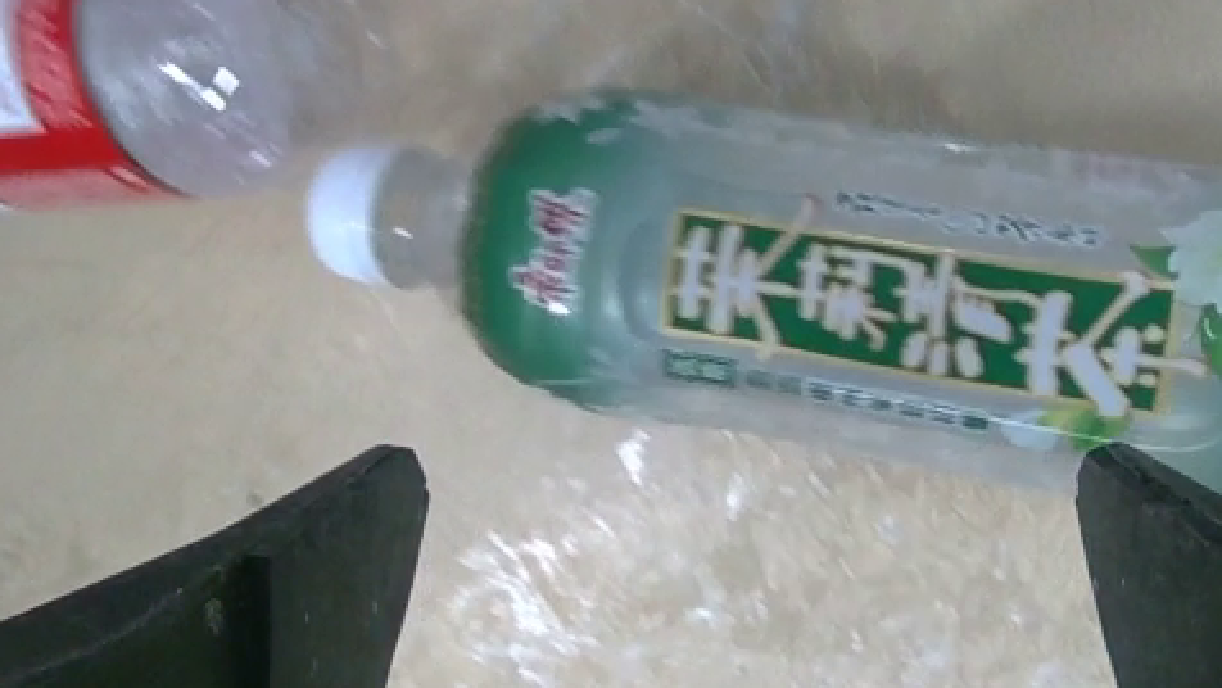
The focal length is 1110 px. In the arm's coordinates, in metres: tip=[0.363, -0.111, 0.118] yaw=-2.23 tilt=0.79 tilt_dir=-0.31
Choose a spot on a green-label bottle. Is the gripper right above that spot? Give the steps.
Green-label bottle: at (961, 306)
Spot straight below the gripper: (831, 402)
Error right in the image: about 0.021 m
Error up in the image: about 0.017 m
Image right, in the arm's axes = (cos(yaw), sin(yaw)) = (cos(-2.23), sin(-2.23)) = (-0.612, -0.790)
Image up, in the arm's axes = (-sin(yaw), cos(yaw)) = (0.790, -0.612)
Move = error right * image right + error up * image up = 0.021 * (-0.612, -0.790) + 0.017 * (0.790, -0.612) = (0.001, -0.027) m
Goal = tip + move = (0.363, -0.111) + (0.001, -0.027) = (0.364, -0.138) m
Distance to move = sqrt(0.001^2 + (-0.027)^2) = 0.027 m
Lined up (within 0.02 m)? 0.027 >= 0.02, so no
